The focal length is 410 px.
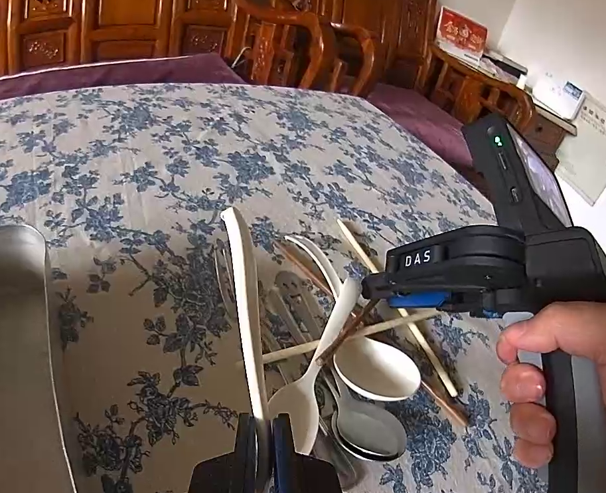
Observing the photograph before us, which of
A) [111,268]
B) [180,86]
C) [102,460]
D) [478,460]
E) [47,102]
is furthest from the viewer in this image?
[180,86]

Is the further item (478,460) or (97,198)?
(97,198)

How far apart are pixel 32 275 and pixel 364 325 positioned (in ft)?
0.759

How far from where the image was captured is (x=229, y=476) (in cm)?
8.2

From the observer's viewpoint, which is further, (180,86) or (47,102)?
(180,86)

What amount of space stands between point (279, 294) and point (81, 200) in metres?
0.195

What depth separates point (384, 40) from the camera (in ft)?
4.649

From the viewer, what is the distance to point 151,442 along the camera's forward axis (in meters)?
0.184

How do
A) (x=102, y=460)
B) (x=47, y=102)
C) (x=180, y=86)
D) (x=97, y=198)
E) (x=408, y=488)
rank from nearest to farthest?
(x=102, y=460)
(x=408, y=488)
(x=97, y=198)
(x=47, y=102)
(x=180, y=86)

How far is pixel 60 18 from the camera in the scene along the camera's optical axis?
89.2cm

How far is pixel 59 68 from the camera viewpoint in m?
0.906

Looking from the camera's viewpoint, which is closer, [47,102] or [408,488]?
[408,488]

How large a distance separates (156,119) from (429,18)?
4.749 ft

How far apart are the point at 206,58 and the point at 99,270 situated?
1036 mm

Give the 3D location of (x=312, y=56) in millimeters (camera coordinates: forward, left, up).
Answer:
(790, -28, 399)

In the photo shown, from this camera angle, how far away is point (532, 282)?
0.170 metres

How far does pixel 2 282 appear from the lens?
217 mm

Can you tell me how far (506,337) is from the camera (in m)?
0.191

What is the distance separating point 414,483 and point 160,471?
0.478 feet

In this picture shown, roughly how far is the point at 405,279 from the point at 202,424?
5.43 inches

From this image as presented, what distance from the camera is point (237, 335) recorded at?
256mm

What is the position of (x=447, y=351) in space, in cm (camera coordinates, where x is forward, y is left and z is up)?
(29.9, -11.4, -7.8)

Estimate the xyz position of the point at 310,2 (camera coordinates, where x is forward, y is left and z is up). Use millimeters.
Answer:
(1240, -47, 853)
